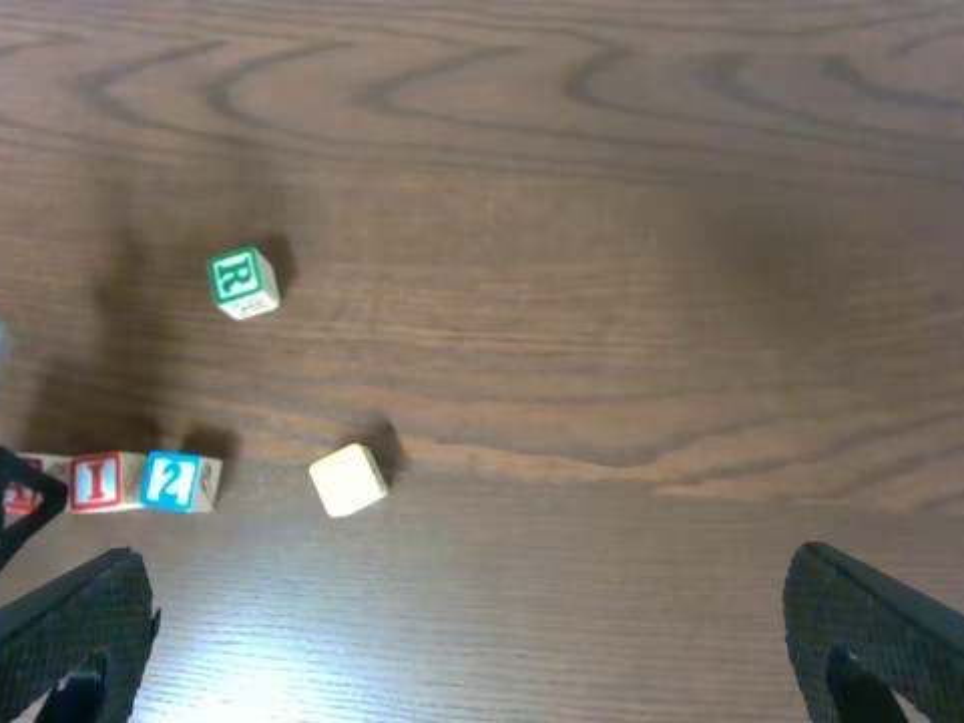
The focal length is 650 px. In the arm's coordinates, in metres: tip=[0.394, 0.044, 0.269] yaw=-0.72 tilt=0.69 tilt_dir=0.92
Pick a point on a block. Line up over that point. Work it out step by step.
Block: pixel (346, 474)
Going straight down, the gripper lands at: (492, 550)
Error right in the image ≈ -0.077 m
Error up in the image ≈ 0.039 m
Image right, in the arm's axes = (cos(yaw), sin(yaw)) = (cos(-0.72), sin(-0.72)) = (0.752, -0.659)
Image up, in the arm's axes = (-sin(yaw), cos(yaw)) = (0.659, 0.752)
Move = error right × image right + error up × image up = -0.077 × (0.752, -0.659) + 0.039 × (0.659, 0.752) = (-0.032, 0.080) m
Target = tip + move = (0.394, 0.044) + (-0.032, 0.080) = (0.362, 0.124) m
Distance to move = √((-0.032)² + 0.080²) = 0.086 m
Already lined up (within 0.02 m)? 0.086 ≥ 0.02, so no
